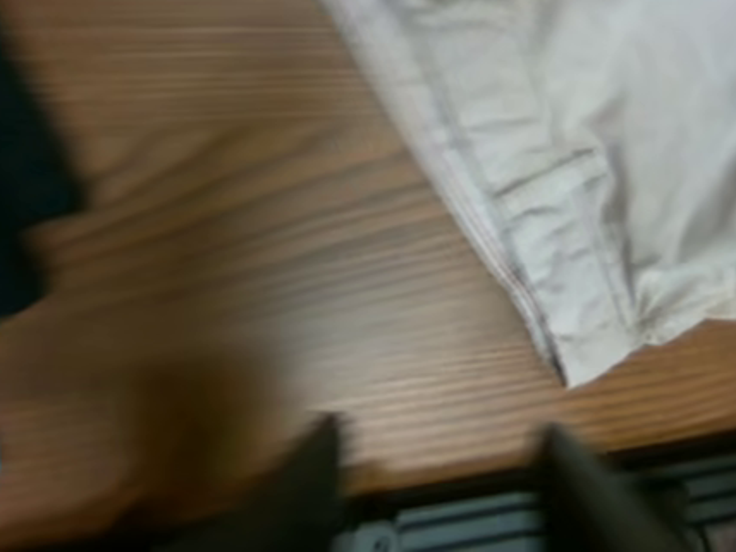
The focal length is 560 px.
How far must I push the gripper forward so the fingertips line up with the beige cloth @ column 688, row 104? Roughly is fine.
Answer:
about 209mm
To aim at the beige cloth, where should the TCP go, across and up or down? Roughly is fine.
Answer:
right: 122mm; up: 13mm
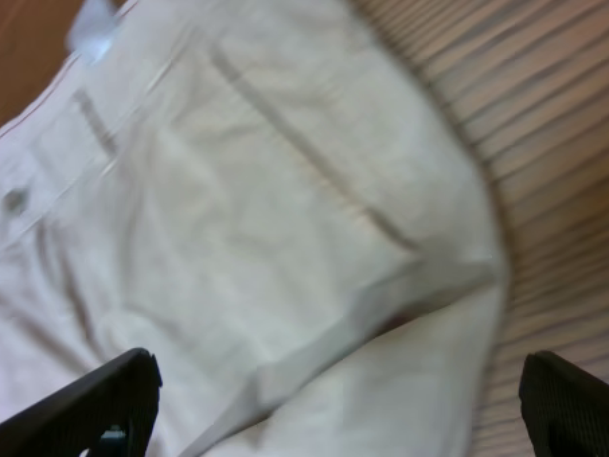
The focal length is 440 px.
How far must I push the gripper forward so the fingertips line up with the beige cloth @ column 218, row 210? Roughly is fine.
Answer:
about 153mm
